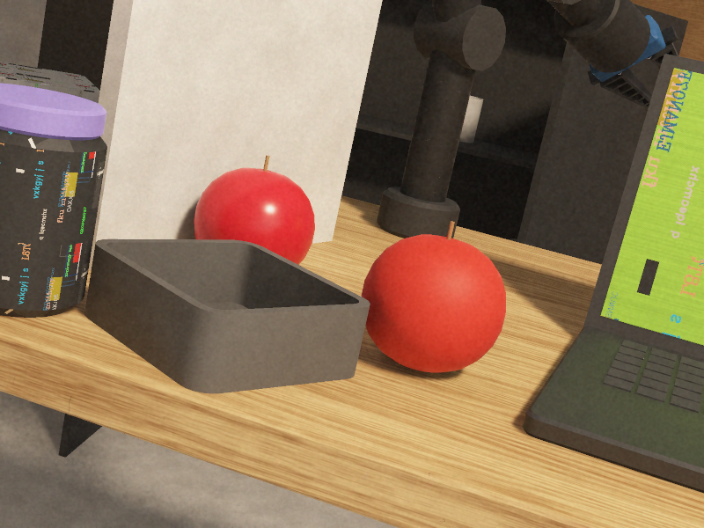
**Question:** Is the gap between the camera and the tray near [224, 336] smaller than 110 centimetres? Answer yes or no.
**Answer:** yes

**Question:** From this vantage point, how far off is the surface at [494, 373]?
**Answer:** approximately 63.4 centimetres

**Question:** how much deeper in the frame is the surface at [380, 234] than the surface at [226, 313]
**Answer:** approximately 44.2 centimetres

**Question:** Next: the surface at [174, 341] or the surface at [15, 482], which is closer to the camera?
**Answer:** the surface at [174, 341]

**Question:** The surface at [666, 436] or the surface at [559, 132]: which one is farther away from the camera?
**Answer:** the surface at [559, 132]

